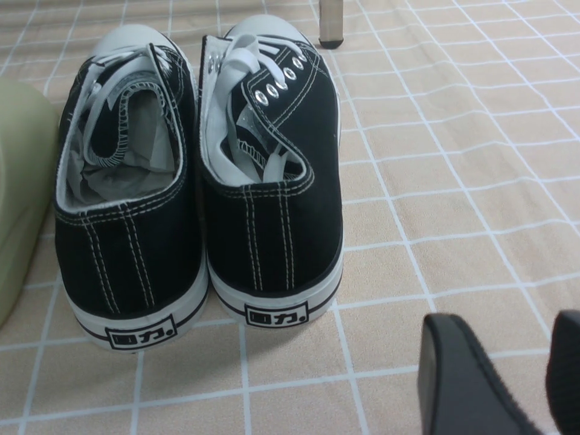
- How much is the distance from the surface at (281,206) to the surface at (247,198)?
- roughly 0.014 m
- What is the depth separation between the surface at (254,217) and the surface at (202,312), the farther of the two?
- 0.052 m farther.
- Give me the depth of the rack leg. Write N/A for anything that's not in the picture.
- 0.481 m from the camera.
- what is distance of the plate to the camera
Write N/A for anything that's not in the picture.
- N/A
